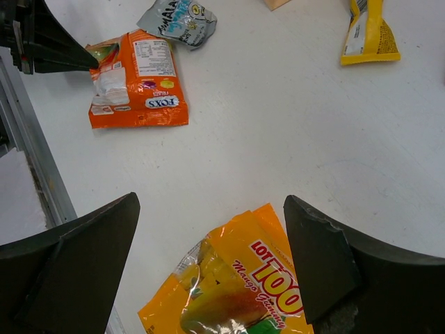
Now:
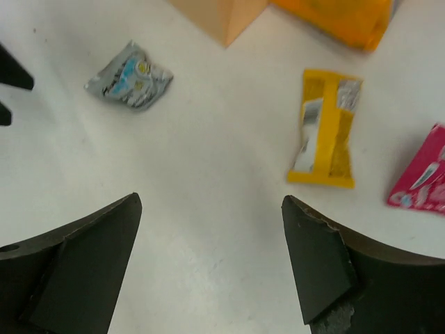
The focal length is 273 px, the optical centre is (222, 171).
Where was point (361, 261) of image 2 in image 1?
on the gripper
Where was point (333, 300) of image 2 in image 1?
on the gripper
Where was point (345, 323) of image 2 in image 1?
on the gripper
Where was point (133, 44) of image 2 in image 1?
out of view
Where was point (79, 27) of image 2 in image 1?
out of view
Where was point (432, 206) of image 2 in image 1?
out of view
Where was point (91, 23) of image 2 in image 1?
out of view
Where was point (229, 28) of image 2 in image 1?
out of view
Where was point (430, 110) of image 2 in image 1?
out of view
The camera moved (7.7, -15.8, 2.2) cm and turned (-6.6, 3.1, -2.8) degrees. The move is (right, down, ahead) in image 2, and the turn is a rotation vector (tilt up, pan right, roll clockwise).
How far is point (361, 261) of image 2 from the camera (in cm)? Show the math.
Match in image 1: it moves with the camera, so can't triangulate
Depth by eye ≈ 6.7 cm
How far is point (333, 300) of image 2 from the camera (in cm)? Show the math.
Match in image 1: it moves with the camera, so can't triangulate
Depth by eye ≈ 8.3 cm
